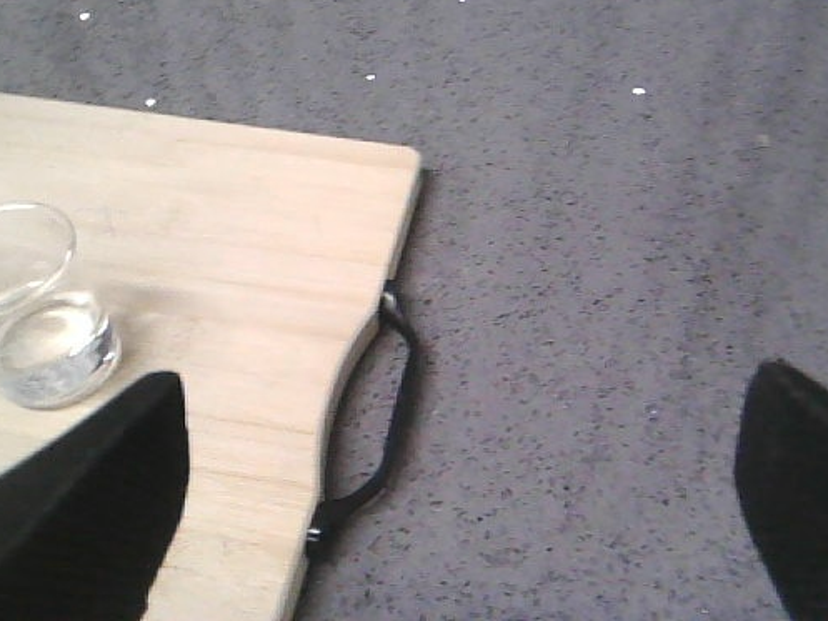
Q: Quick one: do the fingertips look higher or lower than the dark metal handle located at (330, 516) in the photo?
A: Higher
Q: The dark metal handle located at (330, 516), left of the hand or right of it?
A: Left
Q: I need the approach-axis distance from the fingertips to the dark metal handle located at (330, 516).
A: Approximately 12.2 cm
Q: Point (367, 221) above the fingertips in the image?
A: Yes
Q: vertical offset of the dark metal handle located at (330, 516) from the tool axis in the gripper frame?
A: 12.3 cm down
